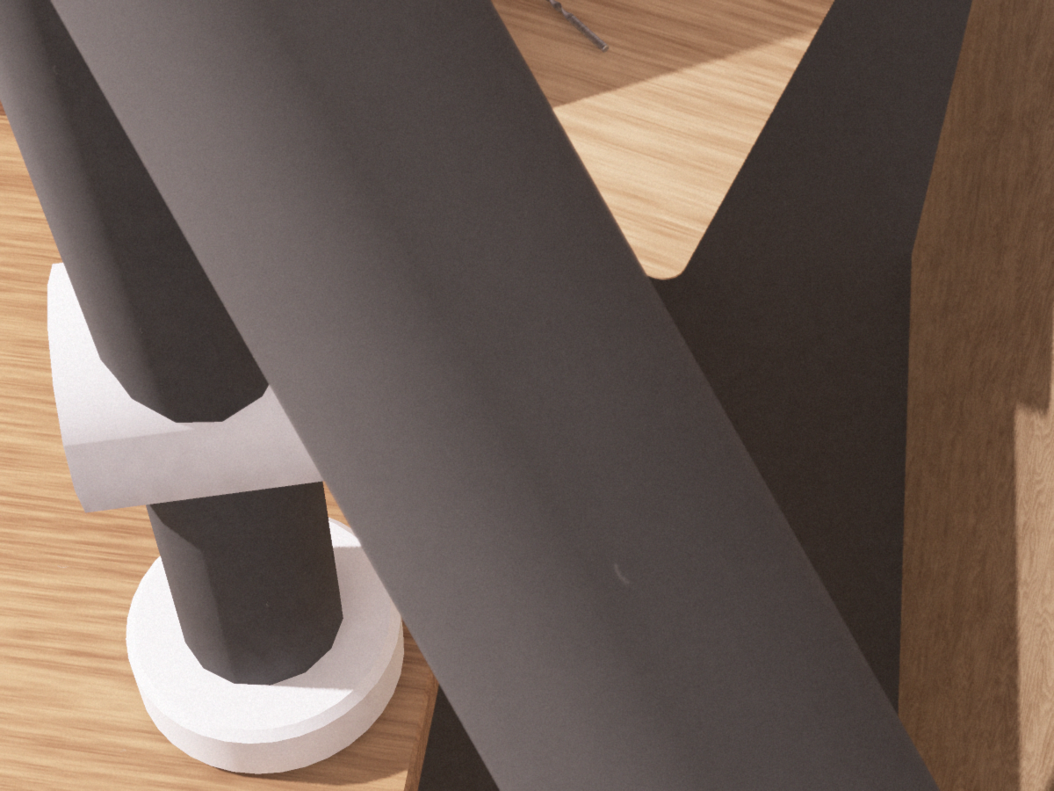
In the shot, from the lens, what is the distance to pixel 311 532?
708 mm

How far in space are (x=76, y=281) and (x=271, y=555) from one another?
0.174 m

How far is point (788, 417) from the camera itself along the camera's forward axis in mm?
1902

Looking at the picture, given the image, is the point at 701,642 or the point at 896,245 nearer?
the point at 701,642

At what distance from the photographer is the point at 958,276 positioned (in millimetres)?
1627

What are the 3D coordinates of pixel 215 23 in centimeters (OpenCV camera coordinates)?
(-5.0, -6.0, 29.8)

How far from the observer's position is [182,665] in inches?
30.39

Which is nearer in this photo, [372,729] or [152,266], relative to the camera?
[152,266]

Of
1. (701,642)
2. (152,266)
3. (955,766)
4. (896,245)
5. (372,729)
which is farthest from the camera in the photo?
(896,245)

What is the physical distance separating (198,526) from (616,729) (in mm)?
400

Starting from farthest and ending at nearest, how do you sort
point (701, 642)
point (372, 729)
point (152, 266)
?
point (372, 729) → point (152, 266) → point (701, 642)

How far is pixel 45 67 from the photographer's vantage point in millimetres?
440

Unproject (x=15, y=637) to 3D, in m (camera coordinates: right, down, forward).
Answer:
(-0.226, 0.107, 0.821)

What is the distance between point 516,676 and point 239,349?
298 millimetres

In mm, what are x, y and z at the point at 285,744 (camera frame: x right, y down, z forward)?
(-99, 143, 759)

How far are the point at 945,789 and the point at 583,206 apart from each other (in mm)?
1140

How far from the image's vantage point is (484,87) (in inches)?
12.14

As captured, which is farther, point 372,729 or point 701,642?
point 372,729

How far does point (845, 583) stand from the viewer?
1.779 metres

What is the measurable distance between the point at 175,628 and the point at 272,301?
50.0 cm

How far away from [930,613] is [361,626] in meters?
0.877

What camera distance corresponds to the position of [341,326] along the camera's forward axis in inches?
11.88

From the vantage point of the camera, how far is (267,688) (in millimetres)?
765
